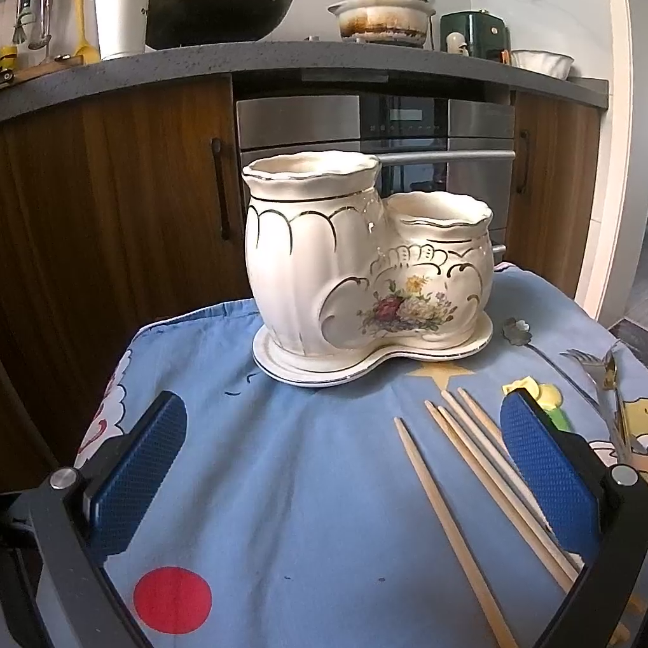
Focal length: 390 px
[request] i wonder if the white ceramic double-pot utensil holder is wider than 400 mm
(yes/no)
[reply] No
[request] What's the z-distance of the blue cloth from the camera?
[reply] 186 mm
[request] Give the depth of the white ceramic double-pot utensil holder relative to the camera.
[reply] 224 mm
